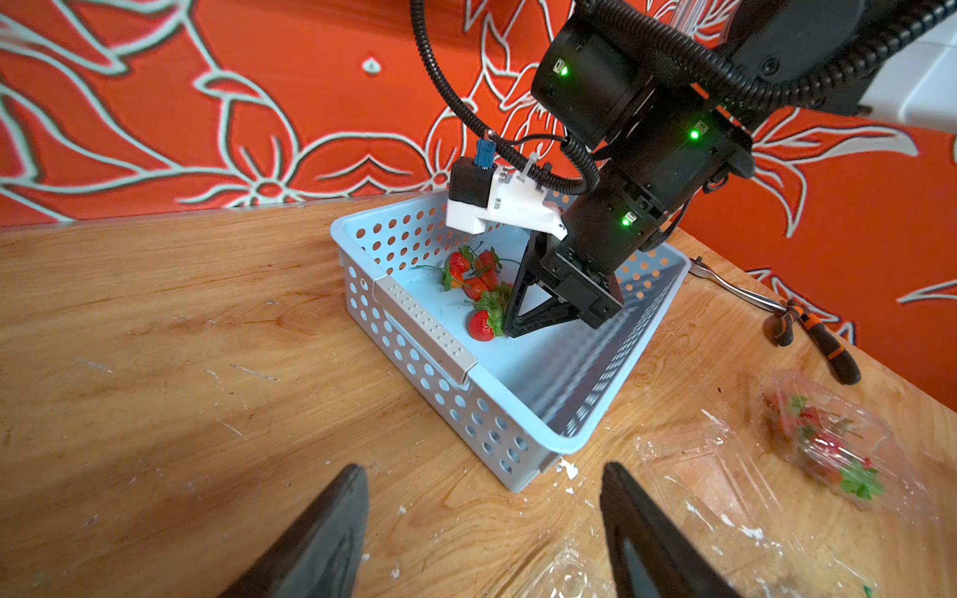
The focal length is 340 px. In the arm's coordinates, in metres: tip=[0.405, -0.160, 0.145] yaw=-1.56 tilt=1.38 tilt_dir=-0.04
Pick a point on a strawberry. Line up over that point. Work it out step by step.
Strawberry: pixel (480, 329)
Going straight down, the gripper lands at: (424, 597)
Gap right in the picture ≈ 0.024 m
Gap up in the picture ≈ 0.171 m
Picture right, in the arm's axes = (cos(yaw), sin(yaw)) = (cos(-1.56), sin(-1.56)) = (0.011, -1.000)
Picture up, in the arm's axes = (-sin(yaw), cos(yaw)) = (1.000, 0.011)
Move = gap right * picture right + gap up * picture up = 0.024 * (0.011, -1.000) + 0.171 * (1.000, 0.011) = (0.171, -0.022) m
Target = tip + move = (0.405, -0.160) + (0.171, -0.022) = (0.576, -0.182) m
Length of the move = sqrt(0.171^2 + (-0.022)^2) = 0.172 m
Lined up already (within 0.02 m)? 0.172 >= 0.02, so no
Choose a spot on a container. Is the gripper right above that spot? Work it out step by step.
Container: pixel (550, 380)
Going straight down, the gripper lands at: (424, 597)
Gap right in the picture ≈ 0.090 m
Gap up in the picture ≈ 0.140 m
Picture right, in the arm's axes = (cos(yaw), sin(yaw)) = (cos(-1.56), sin(-1.56)) = (0.011, -1.000)
Picture up, in the arm's axes = (-sin(yaw), cos(yaw)) = (1.000, 0.011)
Move = gap right * picture right + gap up * picture up = 0.090 * (0.011, -1.000) + 0.140 * (1.000, 0.011) = (0.141, -0.088) m
Target = tip + move = (0.405, -0.160) + (0.141, -0.088) = (0.546, -0.248) m
Length of the move = sqrt(0.141^2 + (-0.088)^2) = 0.166 m
Lined up (within 0.02 m)? 0.166 >= 0.02, so no
